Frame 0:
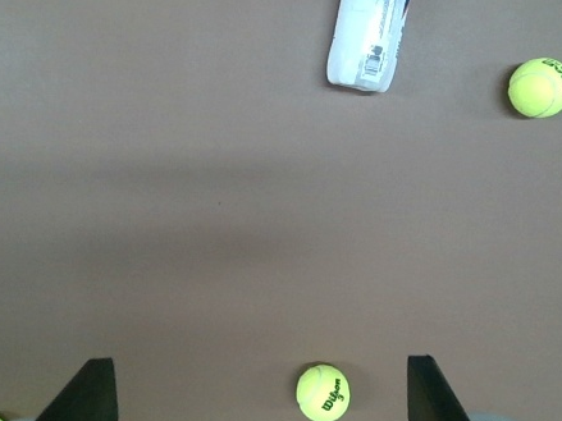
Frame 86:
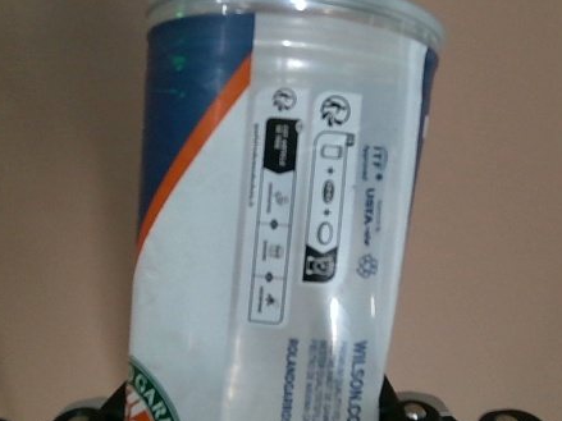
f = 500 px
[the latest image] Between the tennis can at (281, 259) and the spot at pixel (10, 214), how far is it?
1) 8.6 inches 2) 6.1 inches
1
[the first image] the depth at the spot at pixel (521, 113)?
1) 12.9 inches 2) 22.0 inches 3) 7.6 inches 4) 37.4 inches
2
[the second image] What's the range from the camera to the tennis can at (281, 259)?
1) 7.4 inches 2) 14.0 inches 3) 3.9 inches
3
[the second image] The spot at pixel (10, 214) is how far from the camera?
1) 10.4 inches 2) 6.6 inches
1
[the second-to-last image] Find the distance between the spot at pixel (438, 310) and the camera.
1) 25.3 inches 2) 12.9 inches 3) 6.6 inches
1
